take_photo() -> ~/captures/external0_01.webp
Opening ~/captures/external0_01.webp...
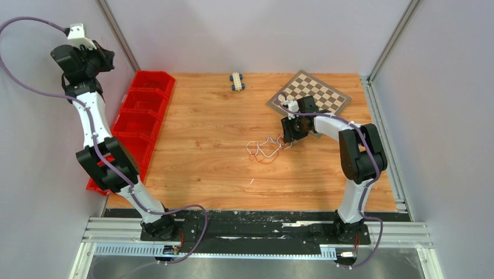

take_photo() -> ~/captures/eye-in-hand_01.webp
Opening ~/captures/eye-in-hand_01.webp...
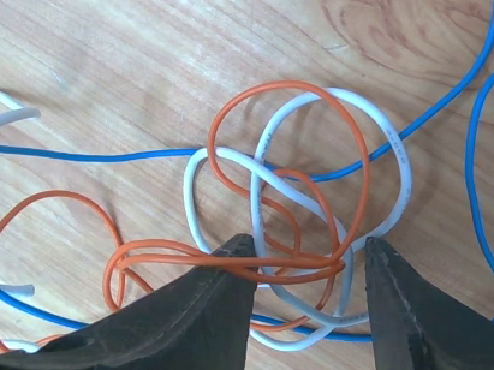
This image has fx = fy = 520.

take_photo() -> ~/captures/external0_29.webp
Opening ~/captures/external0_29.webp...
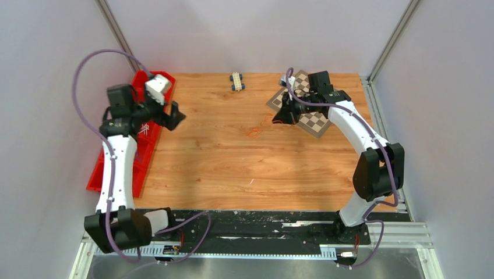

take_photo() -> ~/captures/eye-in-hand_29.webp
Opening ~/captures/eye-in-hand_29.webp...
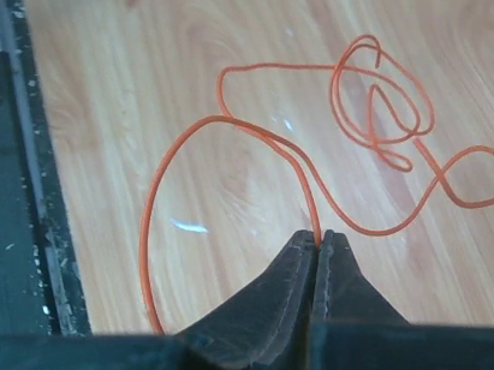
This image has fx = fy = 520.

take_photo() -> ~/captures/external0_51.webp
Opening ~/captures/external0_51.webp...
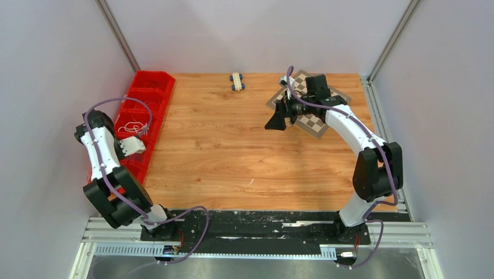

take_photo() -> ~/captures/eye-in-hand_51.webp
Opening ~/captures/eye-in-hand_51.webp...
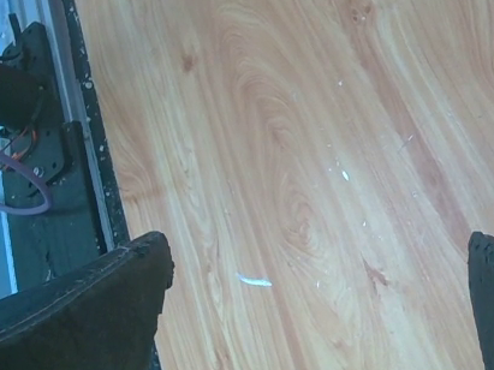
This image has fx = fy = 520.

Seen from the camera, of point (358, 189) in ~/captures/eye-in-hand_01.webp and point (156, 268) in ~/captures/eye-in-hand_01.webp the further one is point (156, 268) in ~/captures/eye-in-hand_01.webp.
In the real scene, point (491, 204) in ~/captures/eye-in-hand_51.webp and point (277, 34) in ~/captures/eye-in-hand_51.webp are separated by 0.223 m, point to point.
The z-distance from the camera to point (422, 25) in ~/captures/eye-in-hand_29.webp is 0.326 m.
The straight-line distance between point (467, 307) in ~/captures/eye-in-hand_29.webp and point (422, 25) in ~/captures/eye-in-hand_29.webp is 0.182 m.
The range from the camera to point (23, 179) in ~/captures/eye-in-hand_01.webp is 0.186 m.
